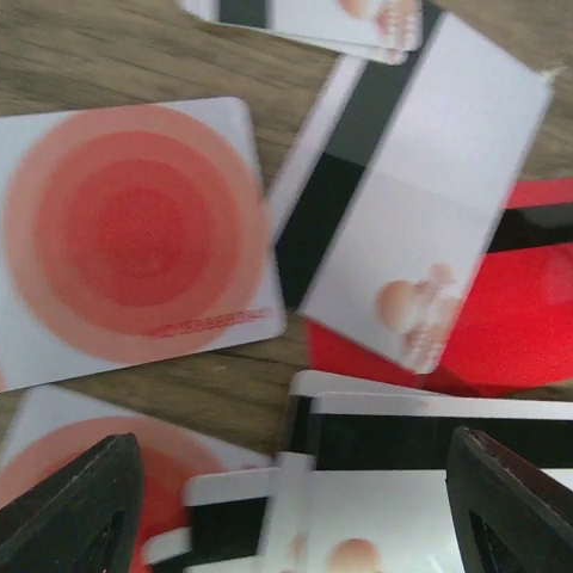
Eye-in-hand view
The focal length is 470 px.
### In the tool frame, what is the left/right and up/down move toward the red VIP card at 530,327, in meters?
right: 0.063, up: 0.011

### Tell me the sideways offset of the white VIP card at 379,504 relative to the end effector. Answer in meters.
right: 0.019

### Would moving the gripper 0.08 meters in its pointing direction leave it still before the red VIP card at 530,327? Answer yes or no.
No

